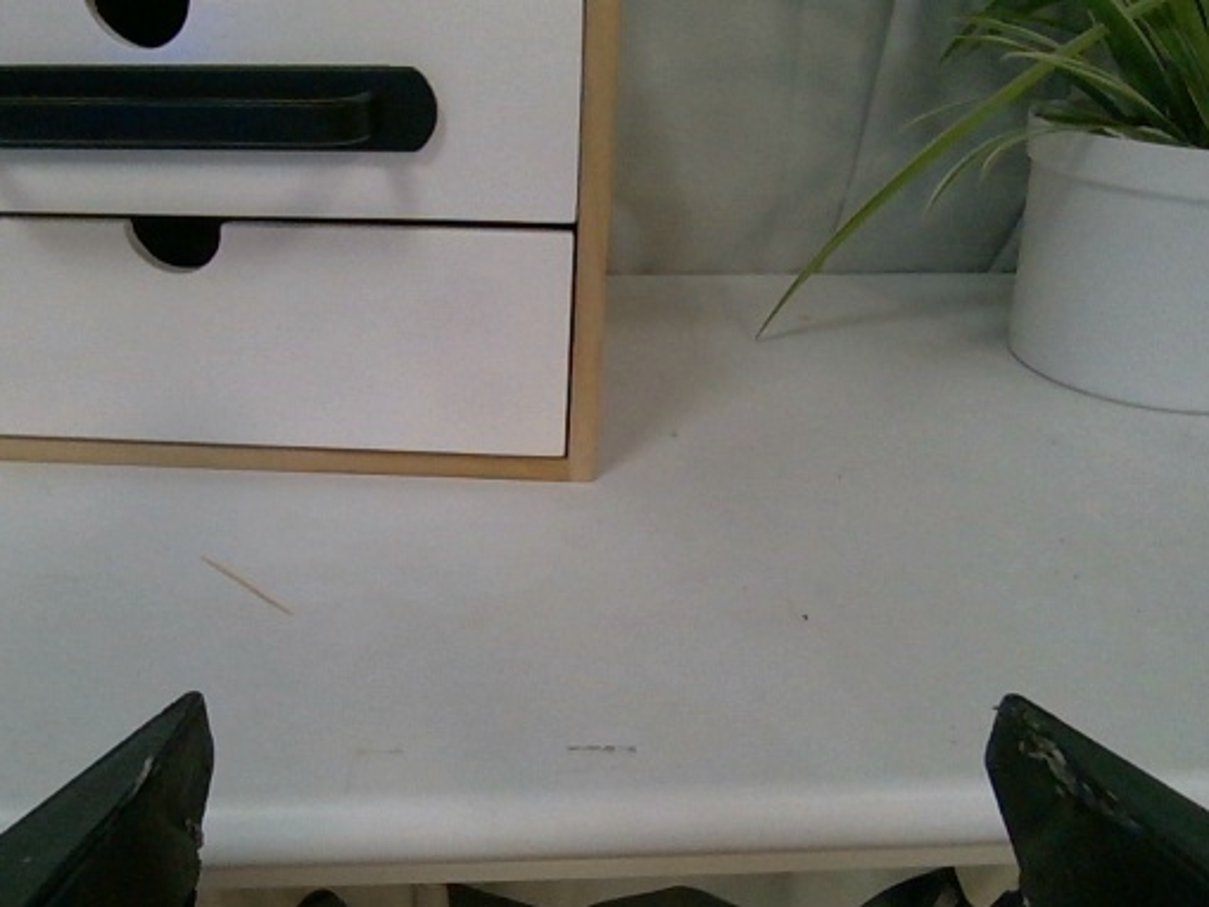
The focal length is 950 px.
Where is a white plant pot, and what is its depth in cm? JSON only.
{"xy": [1138, 281], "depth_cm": 46.6}
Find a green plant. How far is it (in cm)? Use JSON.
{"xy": [1134, 20], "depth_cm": 45.1}
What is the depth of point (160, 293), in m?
0.39
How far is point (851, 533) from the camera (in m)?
0.40
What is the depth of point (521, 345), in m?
0.39
